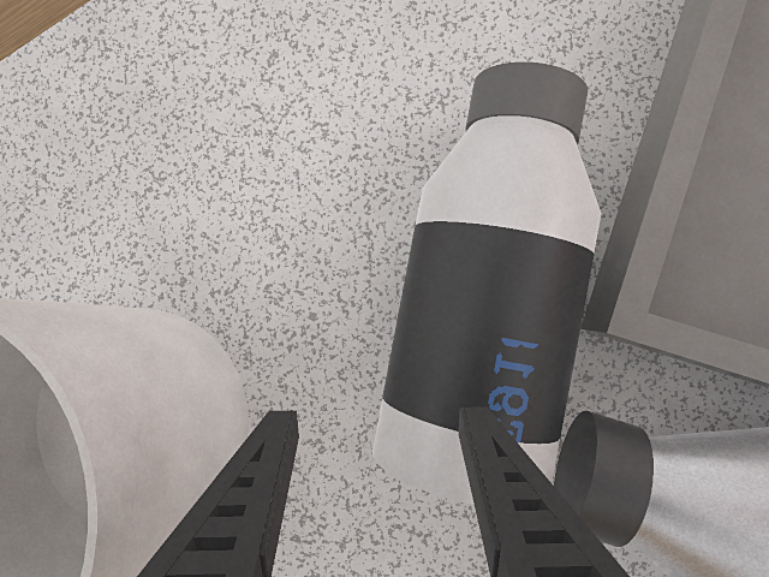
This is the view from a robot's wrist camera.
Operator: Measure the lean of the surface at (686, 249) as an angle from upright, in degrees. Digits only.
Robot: 90
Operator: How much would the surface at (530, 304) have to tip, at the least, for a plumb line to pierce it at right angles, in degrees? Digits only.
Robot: 17
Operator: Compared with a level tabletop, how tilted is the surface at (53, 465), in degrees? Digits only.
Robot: 0
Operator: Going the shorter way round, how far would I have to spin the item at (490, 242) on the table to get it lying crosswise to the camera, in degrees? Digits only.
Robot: 79
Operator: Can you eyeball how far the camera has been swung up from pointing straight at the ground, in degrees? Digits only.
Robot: 7
